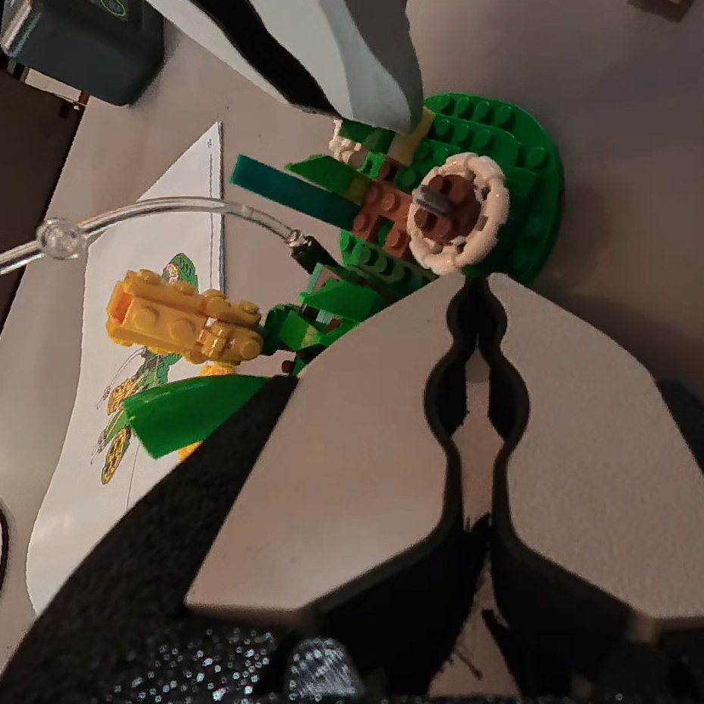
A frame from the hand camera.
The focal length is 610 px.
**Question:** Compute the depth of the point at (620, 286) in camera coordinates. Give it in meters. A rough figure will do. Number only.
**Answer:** 0.12

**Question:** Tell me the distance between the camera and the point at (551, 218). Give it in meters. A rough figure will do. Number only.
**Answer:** 0.13

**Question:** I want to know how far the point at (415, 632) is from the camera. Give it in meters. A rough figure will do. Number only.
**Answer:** 0.08

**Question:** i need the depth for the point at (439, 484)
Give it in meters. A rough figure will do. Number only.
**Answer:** 0.08

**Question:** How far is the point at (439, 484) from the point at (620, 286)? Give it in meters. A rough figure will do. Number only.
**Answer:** 0.07

